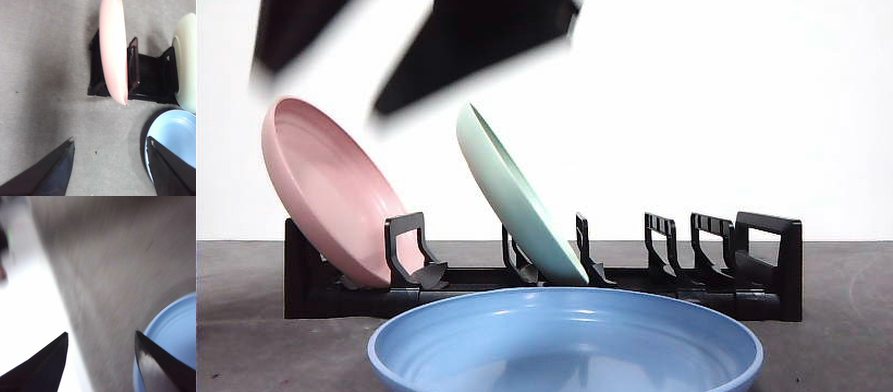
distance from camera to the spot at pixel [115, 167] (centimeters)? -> 35.7
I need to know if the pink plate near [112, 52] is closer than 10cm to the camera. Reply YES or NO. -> NO
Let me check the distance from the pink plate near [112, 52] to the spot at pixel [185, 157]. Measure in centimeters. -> 31.1
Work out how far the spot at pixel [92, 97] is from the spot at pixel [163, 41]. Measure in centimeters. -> 27.2
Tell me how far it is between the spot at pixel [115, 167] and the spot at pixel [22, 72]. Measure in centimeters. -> 25.1
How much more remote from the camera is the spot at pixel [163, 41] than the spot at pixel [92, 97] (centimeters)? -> 11.7
